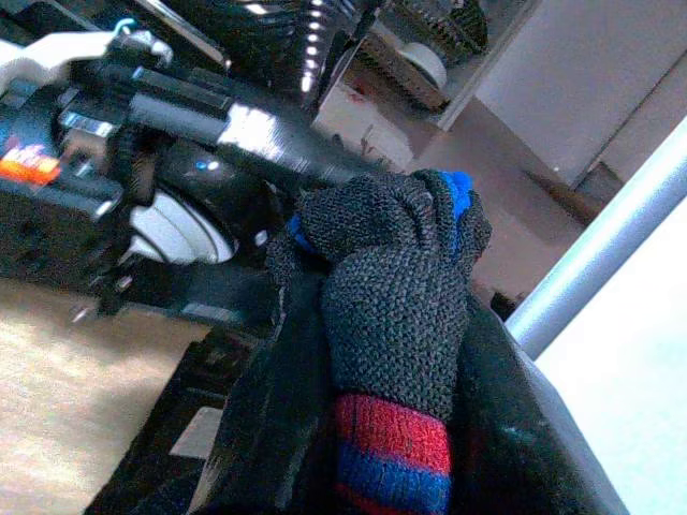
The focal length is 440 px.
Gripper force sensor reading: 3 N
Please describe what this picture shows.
A close-up, tilted view shows a dark grey knitted item with red and blue bands between dark gripper fingers, with black robotic equipment, a light wooden-looking surface and shelving behind it.
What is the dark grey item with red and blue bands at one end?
A knitted garment, possibly a glove or sock
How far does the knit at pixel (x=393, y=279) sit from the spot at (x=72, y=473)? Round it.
14 in
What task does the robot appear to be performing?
The gripper appears to be picking up or moving a knitted fabric item.
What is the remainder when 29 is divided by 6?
The remainder is 5.
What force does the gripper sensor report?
3 N
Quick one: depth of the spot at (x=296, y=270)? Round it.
3 in
